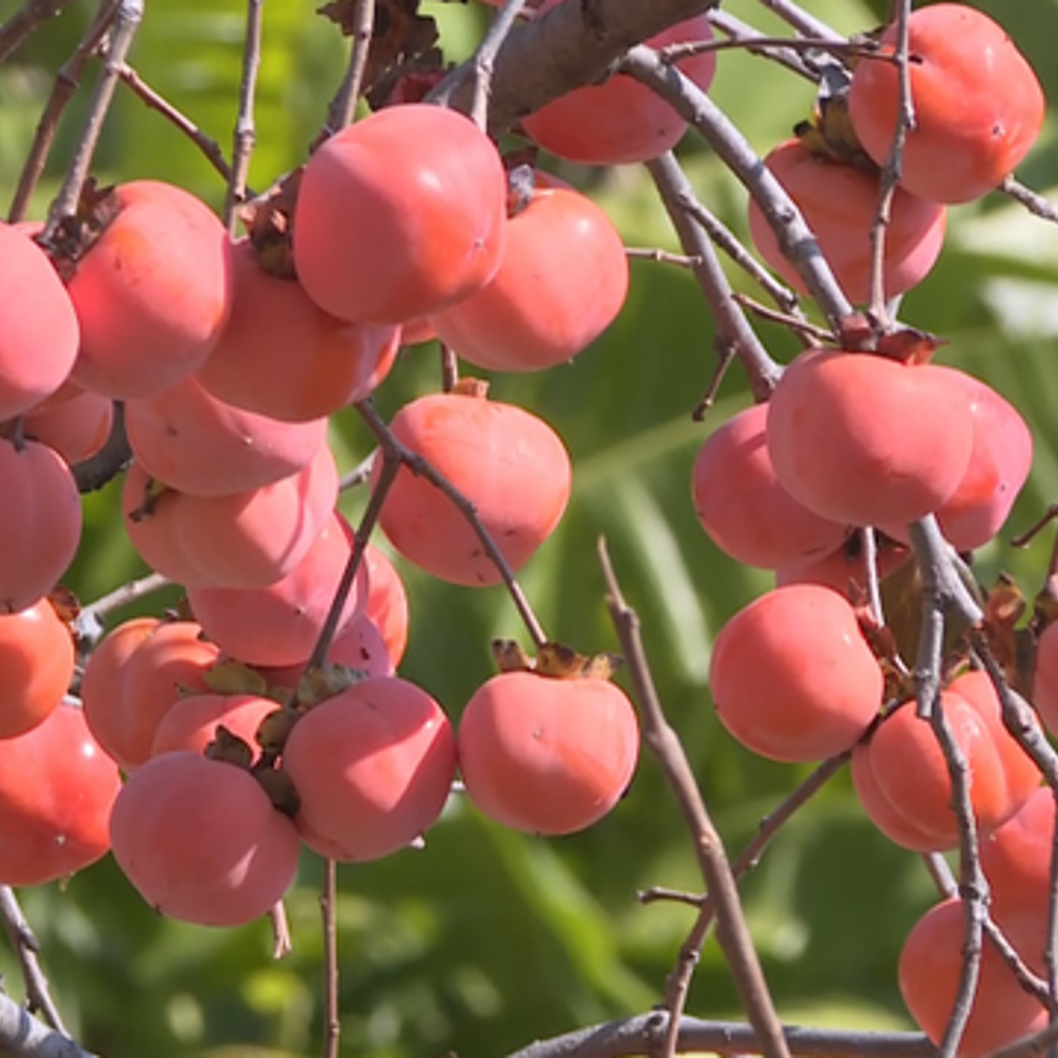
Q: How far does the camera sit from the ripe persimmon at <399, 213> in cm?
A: 92.9 centimetres
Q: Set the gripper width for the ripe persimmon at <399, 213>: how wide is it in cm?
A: 6.6 centimetres
